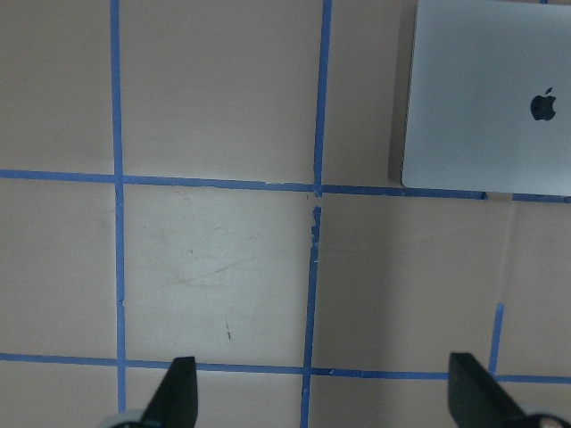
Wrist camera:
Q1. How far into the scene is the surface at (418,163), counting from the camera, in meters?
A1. 0.495 meters.

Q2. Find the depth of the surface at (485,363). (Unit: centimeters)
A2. 54.3 centimeters.

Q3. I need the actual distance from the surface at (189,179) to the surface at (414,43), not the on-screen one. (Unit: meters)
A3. 0.308 meters.

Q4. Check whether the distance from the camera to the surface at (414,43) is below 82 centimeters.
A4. Yep.

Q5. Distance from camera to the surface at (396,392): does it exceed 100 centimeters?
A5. Nope.

